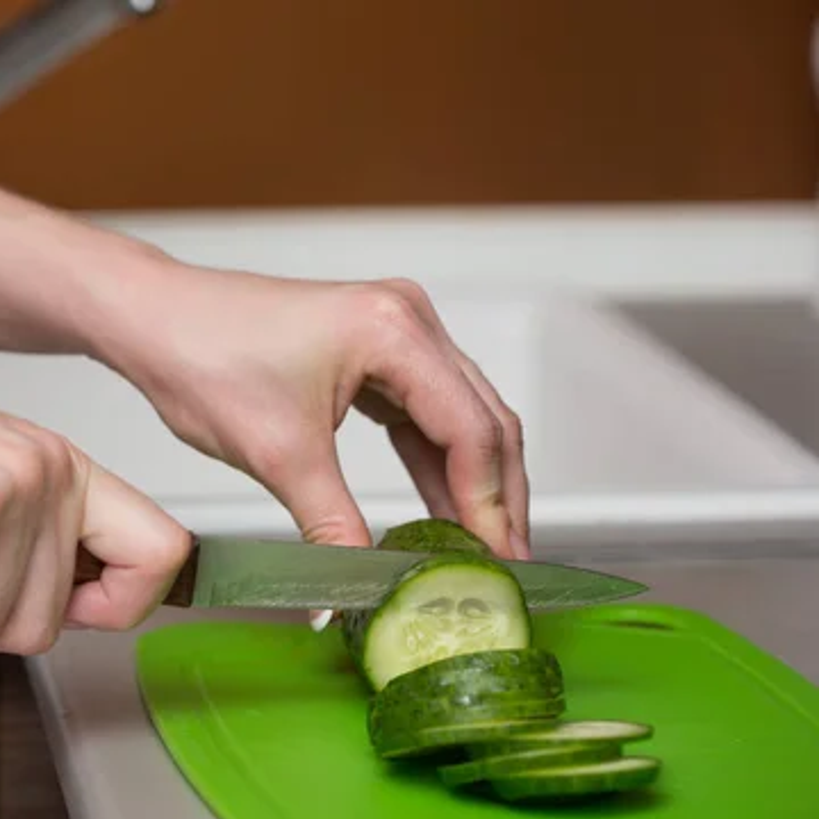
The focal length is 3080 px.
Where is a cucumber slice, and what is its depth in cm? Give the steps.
Location: (460, 717)
Edge pixels: (369, 726), (565, 706)
Size in the image = √((565 - 369)² + (726 - 706)²) = 197 px
Actual size ≈ 5.3 cm
Distance = focal length · actual size / size in the image = 3080 · 5.3 / 197 = 82.9 cm
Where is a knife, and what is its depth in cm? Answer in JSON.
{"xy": [269, 572], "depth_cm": 84.8}
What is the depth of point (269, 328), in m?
0.880
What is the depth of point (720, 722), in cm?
88.3
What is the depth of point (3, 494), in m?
0.741
